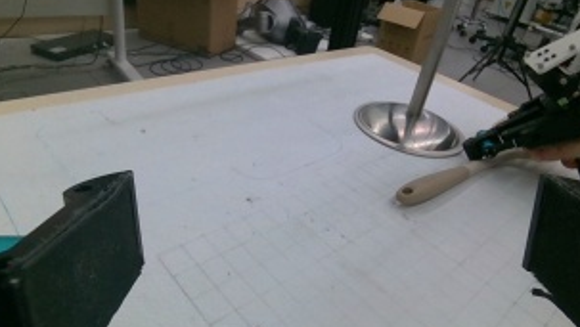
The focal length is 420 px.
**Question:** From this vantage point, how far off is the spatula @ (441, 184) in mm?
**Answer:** 422

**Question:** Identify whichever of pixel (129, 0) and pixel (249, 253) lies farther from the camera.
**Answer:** pixel (129, 0)

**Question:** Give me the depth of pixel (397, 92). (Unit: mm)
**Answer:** 659

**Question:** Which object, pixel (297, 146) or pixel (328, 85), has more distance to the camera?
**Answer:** pixel (328, 85)

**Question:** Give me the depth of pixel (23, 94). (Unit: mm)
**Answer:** 1686

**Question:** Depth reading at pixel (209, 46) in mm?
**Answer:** 2317

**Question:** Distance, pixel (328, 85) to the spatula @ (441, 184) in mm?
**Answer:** 280

